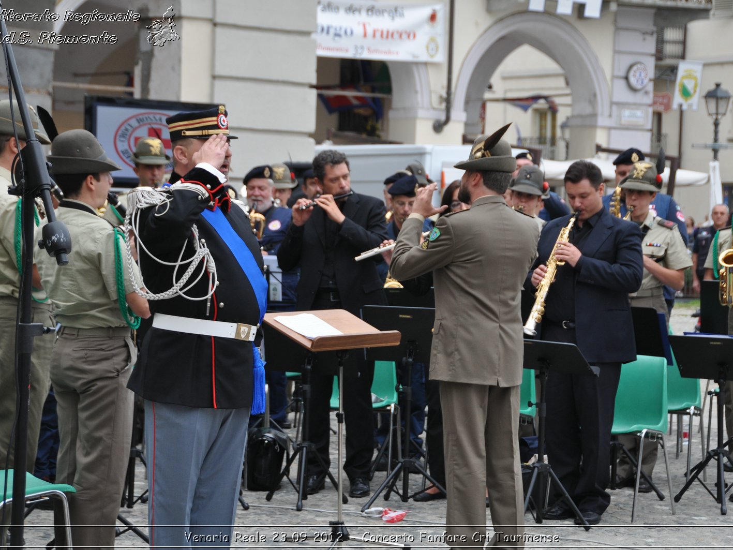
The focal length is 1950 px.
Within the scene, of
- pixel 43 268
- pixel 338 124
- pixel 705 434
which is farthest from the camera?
pixel 338 124

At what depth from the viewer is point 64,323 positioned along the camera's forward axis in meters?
9.41

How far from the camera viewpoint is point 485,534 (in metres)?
9.81

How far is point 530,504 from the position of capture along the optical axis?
12.7m

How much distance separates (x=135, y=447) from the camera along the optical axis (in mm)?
12950

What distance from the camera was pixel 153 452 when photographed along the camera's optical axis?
313 inches

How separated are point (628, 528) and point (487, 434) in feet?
8.42

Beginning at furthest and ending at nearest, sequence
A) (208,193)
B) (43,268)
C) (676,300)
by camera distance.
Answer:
(676,300), (43,268), (208,193)

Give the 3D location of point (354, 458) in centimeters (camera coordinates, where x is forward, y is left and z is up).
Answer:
(1360, 9, -128)

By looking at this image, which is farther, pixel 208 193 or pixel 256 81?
pixel 256 81

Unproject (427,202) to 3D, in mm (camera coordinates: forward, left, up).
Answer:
(10390, -323, 389)

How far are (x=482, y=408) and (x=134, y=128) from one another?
8.63m

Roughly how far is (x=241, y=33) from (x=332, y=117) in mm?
32594

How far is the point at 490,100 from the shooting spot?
54490 mm

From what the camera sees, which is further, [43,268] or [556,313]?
[556,313]

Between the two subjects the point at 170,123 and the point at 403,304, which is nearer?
the point at 170,123

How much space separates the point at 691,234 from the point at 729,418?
1408 inches

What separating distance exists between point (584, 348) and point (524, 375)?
2.28 m

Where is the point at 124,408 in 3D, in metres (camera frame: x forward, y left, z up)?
(9.38, 1.16, -0.64)

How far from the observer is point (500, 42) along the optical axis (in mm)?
50677

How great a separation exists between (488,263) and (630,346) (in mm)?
2793

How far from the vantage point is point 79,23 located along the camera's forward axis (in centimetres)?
2587

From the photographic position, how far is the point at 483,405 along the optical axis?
987 centimetres
